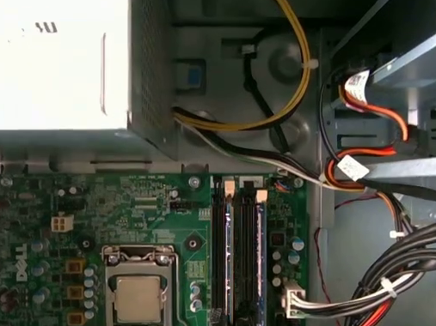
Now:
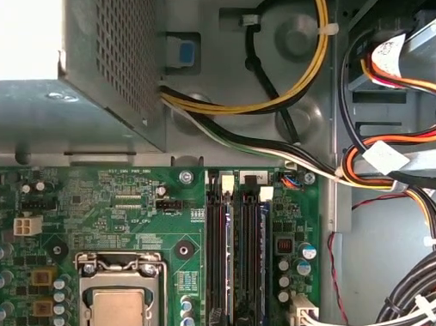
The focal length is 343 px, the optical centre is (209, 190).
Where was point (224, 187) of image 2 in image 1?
[227, 191]
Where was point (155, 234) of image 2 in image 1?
[168, 230]
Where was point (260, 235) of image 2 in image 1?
[257, 230]
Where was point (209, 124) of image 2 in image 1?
[214, 138]
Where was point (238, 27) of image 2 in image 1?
[238, 54]
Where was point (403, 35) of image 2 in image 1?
[368, 71]
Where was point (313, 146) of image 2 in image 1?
[302, 155]
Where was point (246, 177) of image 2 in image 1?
[245, 181]
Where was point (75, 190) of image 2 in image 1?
[100, 193]
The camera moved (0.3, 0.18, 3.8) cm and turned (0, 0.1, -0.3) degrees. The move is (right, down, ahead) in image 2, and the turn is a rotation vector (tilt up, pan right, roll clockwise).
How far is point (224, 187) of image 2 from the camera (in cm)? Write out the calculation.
In image 1: (227, 191)
Lens distortion: small
Corrected for the turn = (227, 191) rotated by (0, -0.1, 0.3) degrees = (226, 191)
Shift in y = 191 - 187 = 4 px, too small to triangulate
Estimated depth: about 18.4 cm
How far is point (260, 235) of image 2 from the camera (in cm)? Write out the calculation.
In image 1: (257, 230)
Lens distortion: small
Corrected for the turn = (257, 230) rotated by (0, -0.1, 0.3) degrees = (256, 230)
Shift in y = 230 - 235 = -5 px, too small to triangulate
Estimated depth: about 18.6 cm
